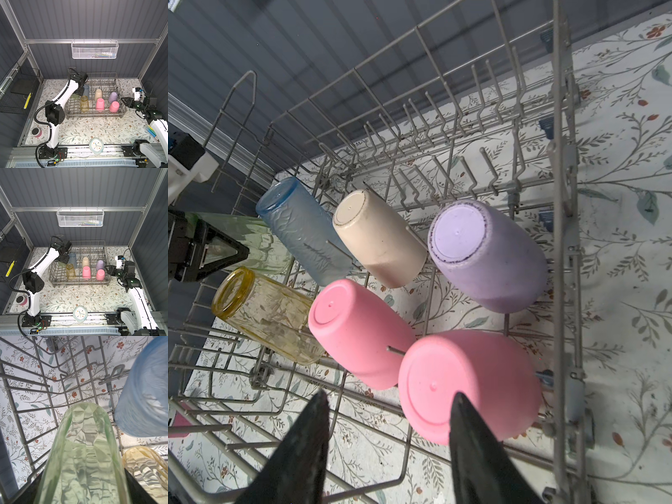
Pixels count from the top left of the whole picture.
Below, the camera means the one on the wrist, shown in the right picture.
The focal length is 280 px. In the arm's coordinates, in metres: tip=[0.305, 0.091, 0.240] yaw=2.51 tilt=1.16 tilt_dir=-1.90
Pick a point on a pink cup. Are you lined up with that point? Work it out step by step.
Pink cup: pixel (467, 383)
Going straight down, the gripper lands at: (534, 432)
Offset right in the picture ≈ -0.002 m
Offset up in the picture ≈ 0.018 m
Picture right, in the arm's axes = (cos(yaw), sin(yaw)) = (cos(2.51), sin(2.51)) = (-0.807, 0.590)
Picture up, in the arm's axes = (-sin(yaw), cos(yaw)) = (-0.590, -0.807)
Move = offset right × picture right + offset up × picture up = -0.002 × (-0.807, 0.590) + 0.018 × (-0.590, -0.807) = (-0.009, -0.016) m
Target = tip + move = (0.305, 0.091) + (-0.009, -0.016) = (0.296, 0.075) m
Length of the move = √((-0.009)² + (-0.016)²) = 0.018 m
Lined up (within 0.02 m)? 0.018 < 0.02, so yes
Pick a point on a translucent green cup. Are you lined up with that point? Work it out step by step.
Translucent green cup: pixel (262, 240)
Going straight down, the gripper lands at: (534, 432)
Offset right in the picture ≈ -0.291 m
Offset up in the picture ≈ 0.238 m
Picture right, in the arm's axes = (cos(yaw), sin(yaw)) = (cos(2.51), sin(2.51)) = (-0.807, 0.590)
Picture up, in the arm's axes = (-sin(yaw), cos(yaw)) = (-0.590, -0.807)
Move = offset right × picture right + offset up × picture up = -0.291 × (-0.807, 0.590) + 0.238 × (-0.590, -0.807) = (0.094, -0.364) m
Target = tip + move = (0.305, 0.091) + (0.094, -0.364) = (0.399, -0.273) m
Length of the move = √(0.094² + (-0.364)²) = 0.376 m
Lined up (within 0.02 m)? 0.376 ≥ 0.02, so no
